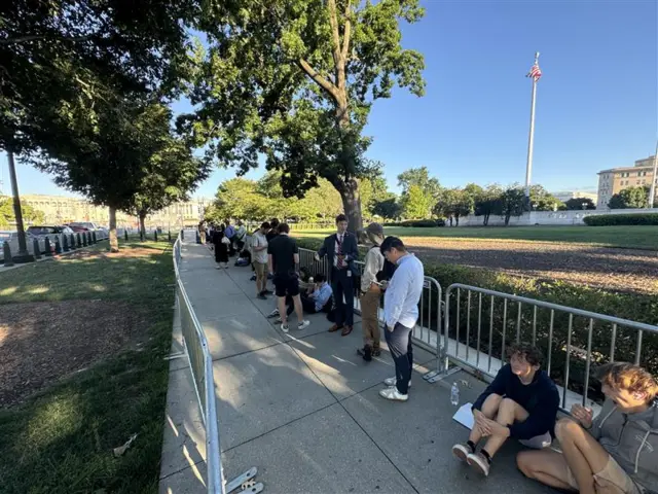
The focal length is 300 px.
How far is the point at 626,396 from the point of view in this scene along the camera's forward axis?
1.82m

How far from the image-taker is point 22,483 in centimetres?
231

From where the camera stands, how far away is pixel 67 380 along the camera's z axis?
153 inches

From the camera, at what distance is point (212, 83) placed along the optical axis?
10.1m

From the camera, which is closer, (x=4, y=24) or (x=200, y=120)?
(x=4, y=24)

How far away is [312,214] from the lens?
51.3 metres

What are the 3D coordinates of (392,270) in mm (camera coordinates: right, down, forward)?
(812, 297, 3795)

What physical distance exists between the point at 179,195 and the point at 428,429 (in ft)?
67.2

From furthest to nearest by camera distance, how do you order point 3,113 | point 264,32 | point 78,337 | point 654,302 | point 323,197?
point 323,197, point 264,32, point 3,113, point 78,337, point 654,302

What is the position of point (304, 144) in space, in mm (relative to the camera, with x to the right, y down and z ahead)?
(-849, -3596, 10383)

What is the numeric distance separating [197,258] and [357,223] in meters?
8.00

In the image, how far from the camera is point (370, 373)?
11.8 feet

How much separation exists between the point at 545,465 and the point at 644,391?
0.80 meters

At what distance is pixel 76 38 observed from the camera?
6531mm

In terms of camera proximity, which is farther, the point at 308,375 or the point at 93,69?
the point at 93,69

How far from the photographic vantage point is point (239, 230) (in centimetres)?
1320

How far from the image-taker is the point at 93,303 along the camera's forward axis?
7.12m

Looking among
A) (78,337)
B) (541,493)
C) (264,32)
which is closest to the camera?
(541,493)

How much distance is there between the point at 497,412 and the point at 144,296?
8.11 m

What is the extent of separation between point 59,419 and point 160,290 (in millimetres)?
5665

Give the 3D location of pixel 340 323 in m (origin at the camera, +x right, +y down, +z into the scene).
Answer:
(0.20, 1.28, 4.93)

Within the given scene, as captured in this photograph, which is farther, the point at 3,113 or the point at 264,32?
the point at 264,32

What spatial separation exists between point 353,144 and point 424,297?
21.5ft
